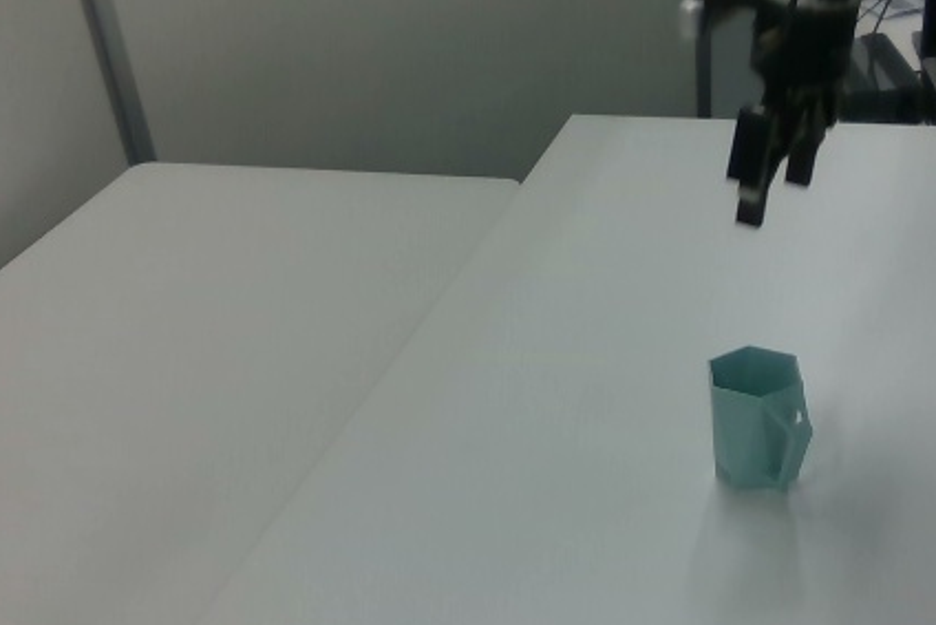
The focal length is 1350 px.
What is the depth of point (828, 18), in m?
0.994
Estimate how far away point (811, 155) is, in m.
1.117
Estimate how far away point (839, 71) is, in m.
1.014
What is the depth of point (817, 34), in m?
0.986
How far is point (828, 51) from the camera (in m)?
0.996
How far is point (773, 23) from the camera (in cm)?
99.5
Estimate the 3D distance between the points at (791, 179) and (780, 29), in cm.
16.8
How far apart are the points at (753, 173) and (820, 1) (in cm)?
13.0
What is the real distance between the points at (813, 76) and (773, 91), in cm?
3.1
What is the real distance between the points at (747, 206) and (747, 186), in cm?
1.6
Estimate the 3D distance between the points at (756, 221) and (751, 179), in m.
0.051
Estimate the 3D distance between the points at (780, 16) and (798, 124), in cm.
8.5
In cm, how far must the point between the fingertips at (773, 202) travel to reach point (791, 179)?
4.4
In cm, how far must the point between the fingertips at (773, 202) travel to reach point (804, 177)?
4.5
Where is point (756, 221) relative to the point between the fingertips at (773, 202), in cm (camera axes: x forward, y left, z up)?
-3.8, 2.2, -2.4
